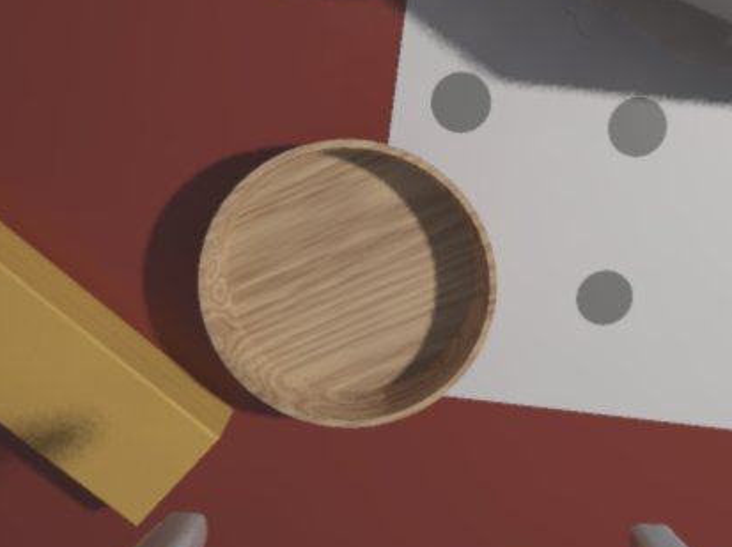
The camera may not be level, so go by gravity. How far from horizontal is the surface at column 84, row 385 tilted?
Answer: 0 degrees
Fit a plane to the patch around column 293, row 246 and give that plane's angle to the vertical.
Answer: 90 degrees
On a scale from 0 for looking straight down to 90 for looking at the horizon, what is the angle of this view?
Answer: 15 degrees
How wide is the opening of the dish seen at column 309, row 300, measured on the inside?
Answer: 3in
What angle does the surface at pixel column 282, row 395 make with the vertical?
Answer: 7 degrees
